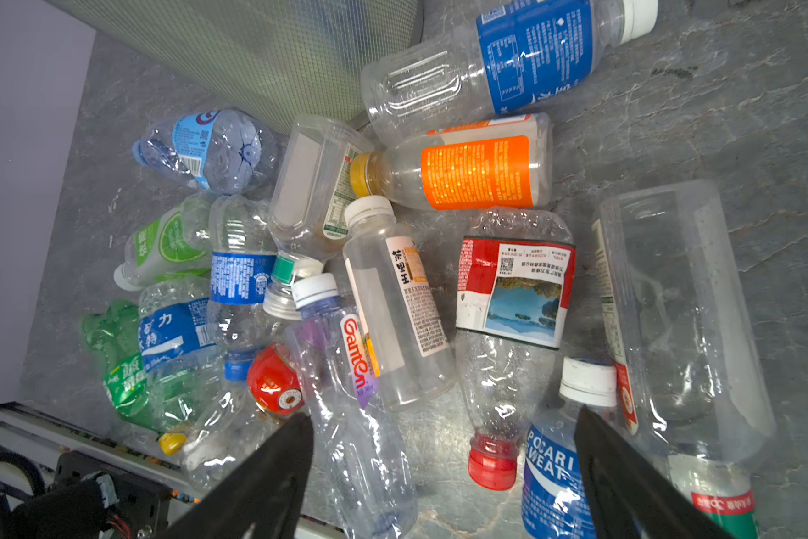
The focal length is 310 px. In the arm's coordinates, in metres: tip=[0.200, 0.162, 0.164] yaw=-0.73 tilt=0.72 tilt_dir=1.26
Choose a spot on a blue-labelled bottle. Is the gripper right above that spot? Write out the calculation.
Blue-labelled bottle: at (529, 50)
Spot straight below the gripper: (499, 370)
Offset right in the picture ≈ 0.029 m
Offset up in the picture ≈ 0.194 m
Picture right, in the arm's axes = (cos(yaw), sin(yaw)) = (cos(-0.73), sin(-0.73)) = (0.745, -0.667)
Picture up, in the arm's axes = (-sin(yaw), cos(yaw)) = (0.667, 0.745)
Move = offset right × picture right + offset up × picture up = 0.029 × (0.745, -0.667) + 0.194 × (0.667, 0.745) = (0.151, 0.125) m
Target = tip + move = (0.200, 0.162) + (0.151, 0.125) = (0.351, 0.287) m
Distance to move = √(0.151² + 0.125²) = 0.196 m
Lined up (within 0.02 m)? 0.196 ≥ 0.02, so no
